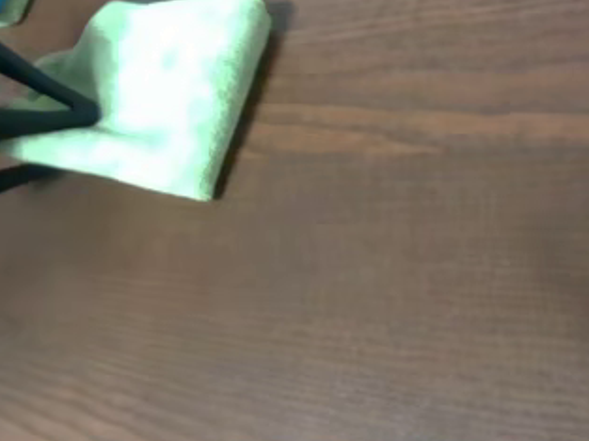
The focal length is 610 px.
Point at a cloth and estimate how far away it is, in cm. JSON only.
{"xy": [160, 59], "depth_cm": 36.4}
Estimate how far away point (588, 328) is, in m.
0.241
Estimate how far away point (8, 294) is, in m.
0.398
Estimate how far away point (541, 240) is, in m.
0.262
